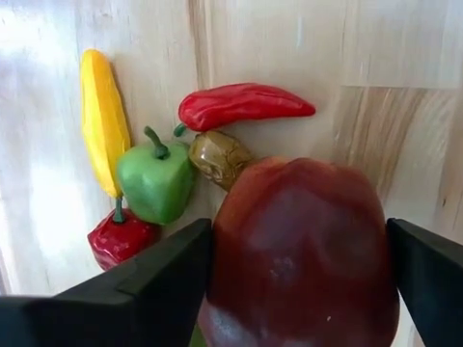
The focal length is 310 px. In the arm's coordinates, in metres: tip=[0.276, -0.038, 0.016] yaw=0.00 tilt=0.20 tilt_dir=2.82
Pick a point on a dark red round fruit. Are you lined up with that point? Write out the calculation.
Dark red round fruit: pixel (297, 252)
Spot straight below the gripper: (300, 230)
Offset right in the image ≈ 0.001 m
Offset up in the image ≈ 0.003 m
Image right, in the arm's axes = (cos(yaw), sin(yaw)) = (cos(0.00), sin(0.00)) = (1.000, 0.000)
Image up, in the arm's axes = (-sin(yaw), cos(yaw)) = (0.000, 1.000)
Move = offset right · image right + offset up · image up = 0.001 · (1.000, 0.000) + 0.003 · (0.000, 1.000) = (0.001, 0.003) m
Target = tip + move = (0.276, -0.038) + (0.001, 0.003) = (0.277, -0.035) m
Distance to move = √(0.001² + 0.003²) = 0.003 m
Lined up (within 0.02 m)? 0.003 < 0.02, so yes
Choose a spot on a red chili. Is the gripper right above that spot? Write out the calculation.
Red chili: pixel (240, 104)
Spot straight below the gripper: (300, 230)
Offset right in the image ≈ -0.025 m
Offset up in the image ≈ 0.042 m
Image right, in the arm's axes = (cos(yaw), sin(yaw)) = (cos(0.00), sin(0.00)) = (1.000, 0.000)
Image up, in the arm's axes = (-sin(yaw), cos(yaw)) = (0.000, 1.000)
Move = offset right · image right + offset up · image up = -0.025 · (1.000, 0.000) + 0.042 · (0.000, 1.000) = (-0.025, 0.042) m
Target = tip + move = (0.276, -0.038) + (-0.025, 0.042) = (0.251, 0.004) m
Distance to move = √((-0.025)² + 0.042²) = 0.049 m
Lined up (within 0.02 m)? 0.049 ≥ 0.02, so no
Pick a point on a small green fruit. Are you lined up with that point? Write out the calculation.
Small green fruit: pixel (153, 183)
Spot straight below the gripper: (300, 230)
Offset right in the image ≈ -0.057 m
Offset up in the image ≈ 0.012 m
Image right, in the arm's axes = (cos(yaw), sin(yaw)) = (cos(0.00), sin(0.00)) = (1.000, 0.000)
Image up, in the arm's axes = (-sin(yaw), cos(yaw)) = (0.000, 1.000)
Move = offset right · image right + offset up · image up = -0.057 · (1.000, 0.000) + 0.012 · (0.000, 1.000) = (-0.057, 0.012) m
Target = tip + move = (0.276, -0.038) + (-0.057, 0.012) = (0.219, -0.026) m
Distance to move = √((-0.057)² + 0.012²) = 0.058 m
Lined up (within 0.02 m)? 0.058 ≥ 0.02, so no
